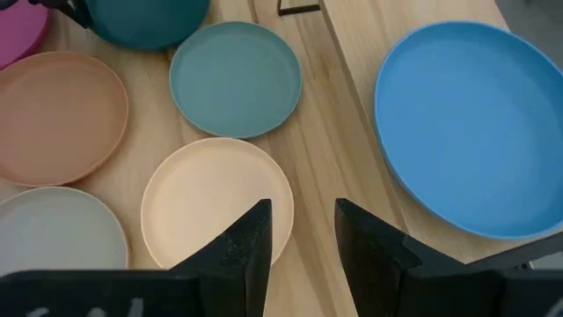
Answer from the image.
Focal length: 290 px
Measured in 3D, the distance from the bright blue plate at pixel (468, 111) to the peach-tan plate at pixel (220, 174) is 29 centimetres.
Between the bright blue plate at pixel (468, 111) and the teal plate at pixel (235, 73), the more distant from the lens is the teal plate.
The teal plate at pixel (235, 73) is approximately 19 centimetres in width.
